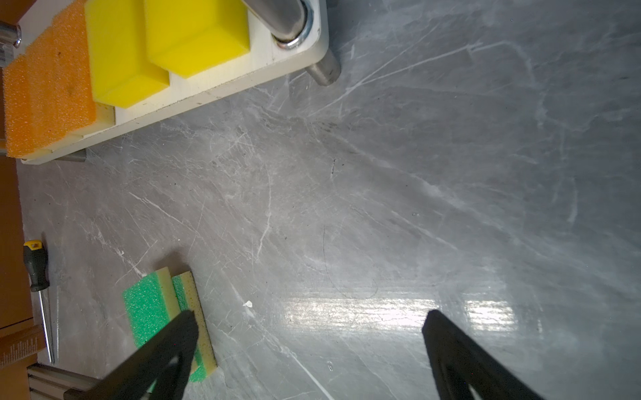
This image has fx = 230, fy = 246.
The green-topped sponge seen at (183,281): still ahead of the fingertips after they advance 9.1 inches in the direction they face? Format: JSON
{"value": false}
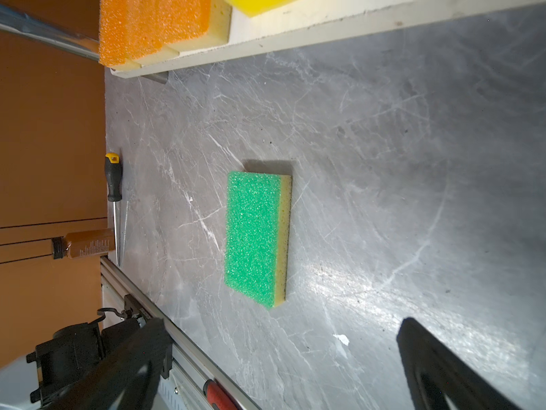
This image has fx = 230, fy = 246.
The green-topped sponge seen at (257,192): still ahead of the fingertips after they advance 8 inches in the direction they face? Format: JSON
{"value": false}
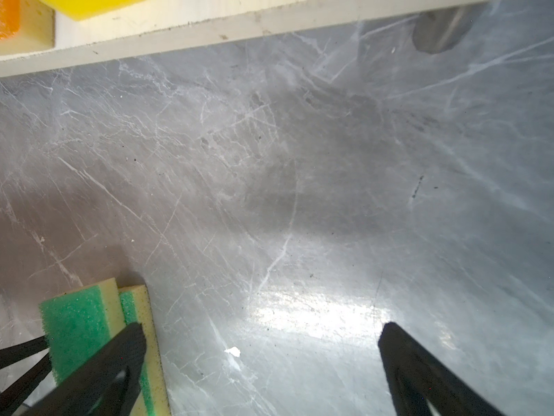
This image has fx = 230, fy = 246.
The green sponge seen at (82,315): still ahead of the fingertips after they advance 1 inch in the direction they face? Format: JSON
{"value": true}
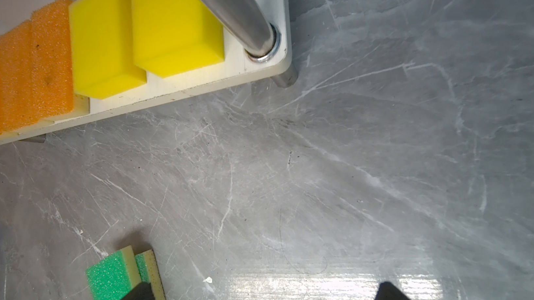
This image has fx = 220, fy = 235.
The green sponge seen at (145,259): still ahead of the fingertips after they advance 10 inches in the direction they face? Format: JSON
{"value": false}
